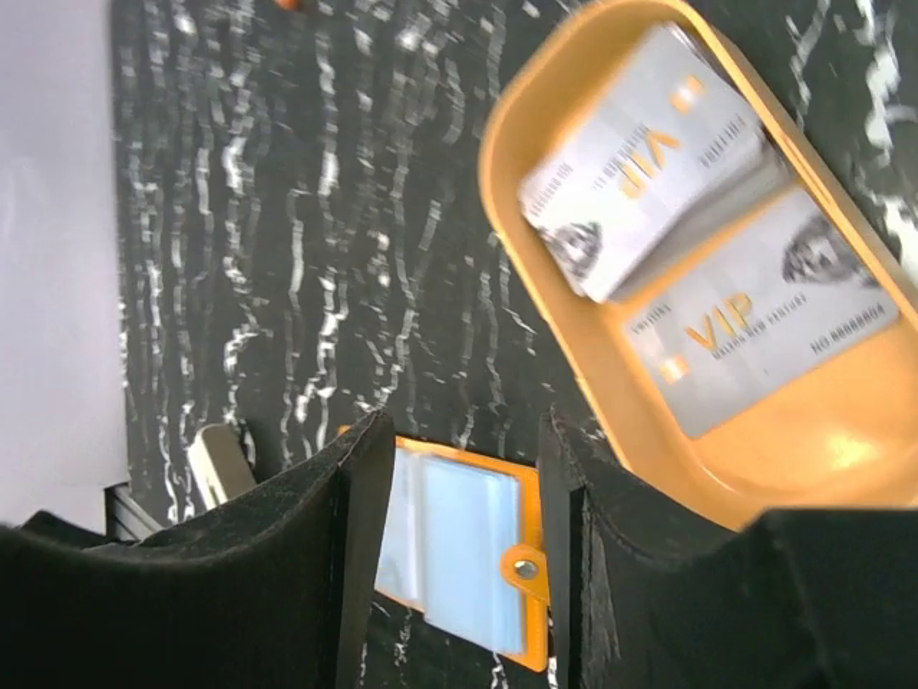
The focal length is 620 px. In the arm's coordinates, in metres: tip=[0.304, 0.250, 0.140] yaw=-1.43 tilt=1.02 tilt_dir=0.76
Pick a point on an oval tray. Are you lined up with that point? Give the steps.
Oval tray: at (849, 438)
Going straight down, the gripper lands at: (689, 371)
Gap right in the picture ~ 0.055 m
Gap up in the picture ~ -0.018 m
Picture right, in the arm's axes = (cos(yaw), sin(yaw)) = (cos(-1.43), sin(-1.43)) = (0.140, -0.990)
Picture up, in the arm's axes = (-sin(yaw), cos(yaw)) = (0.990, 0.140)
Move = gap right * picture right + gap up * picture up = 0.055 * (0.140, -0.990) + (-0.018) * (0.990, 0.140) = (-0.010, -0.057) m
Target = tip + move = (0.304, 0.250) + (-0.010, -0.057) = (0.294, 0.193) m
Length of the move = sqrt((-0.010)**2 + (-0.057)**2) = 0.058 m
Lined up (within 0.02 m)? 0.058 >= 0.02, so no
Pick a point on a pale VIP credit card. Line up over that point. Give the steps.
Pale VIP credit card: at (778, 302)
Going straight down, the gripper lands at: (689, 371)
Gap right in the picture ~ 0.031 m
Gap up in the picture ~ 0.027 m
Picture right, in the arm's axes = (cos(yaw), sin(yaw)) = (cos(-1.43), sin(-1.43)) = (0.140, -0.990)
Picture up, in the arm's axes = (-sin(yaw), cos(yaw)) = (0.990, 0.140)
Move = gap right * picture right + gap up * picture up = 0.031 * (0.140, -0.990) + 0.027 * (0.990, 0.140) = (0.031, -0.027) m
Target = tip + move = (0.304, 0.250) + (0.031, -0.027) = (0.335, 0.223) m
Length of the move = sqrt(0.031**2 + (-0.027)**2) = 0.041 m
Already lined up (within 0.02 m)? 0.041 >= 0.02, so no
